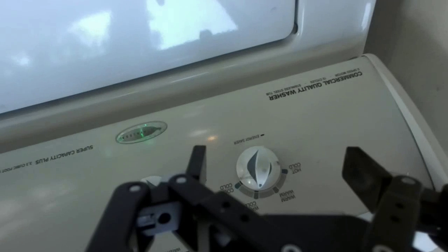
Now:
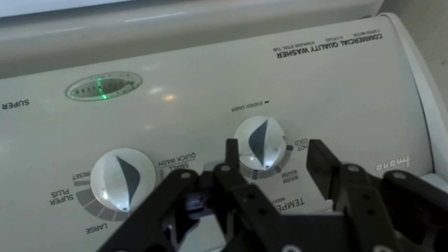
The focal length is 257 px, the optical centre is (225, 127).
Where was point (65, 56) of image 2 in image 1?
[116, 114]
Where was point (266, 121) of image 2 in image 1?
[257, 149]
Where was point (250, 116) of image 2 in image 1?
[249, 147]
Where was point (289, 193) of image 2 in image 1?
[288, 210]
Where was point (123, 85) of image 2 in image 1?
[154, 130]
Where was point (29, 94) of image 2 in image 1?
[92, 142]
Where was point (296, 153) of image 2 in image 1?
[291, 175]
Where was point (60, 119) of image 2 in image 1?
[112, 157]
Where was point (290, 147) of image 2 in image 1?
[285, 171]
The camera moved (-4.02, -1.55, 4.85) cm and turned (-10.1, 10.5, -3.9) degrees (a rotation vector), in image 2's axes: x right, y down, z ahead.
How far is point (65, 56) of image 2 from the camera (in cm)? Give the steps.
In image 1: (116, 114)
Lens distortion: small
Corrected for the turn = (116, 114) rotated by (10.1, -10.5, 3.9) degrees = (54, 53)
Parallax in x = 54 - 65 = -11 px
Pixels from centre = 54 - 225 = -171 px
Depth = (focal length × move right - pixels from centre × move ahead) / parallax = (257 × (-4.02) - (-171) × 4.85) / (-11) = (-1033.14 - (-829.35)) / (-11) = -203.79 / (-11) = 18.5 cm
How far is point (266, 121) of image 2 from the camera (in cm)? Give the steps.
In image 1: (257, 149)
Lens distortion: small
Corrected for the turn = (257, 149) rotated by (10.1, -10.5, 3.9) degrees = (210, 104)
Parallax in x = 210 - 266 = -56 px
Pixels from centre = 210 - 225 = -15 px
Depth = (focal length × move right - pixels from centre × move ahead) / parallax = (257 × (-4.02) - (-15) × 4.85) / (-56) = (-1033.14 - (-72.75)) / (-56) = -960.39 / (-56) = 17.1 cm
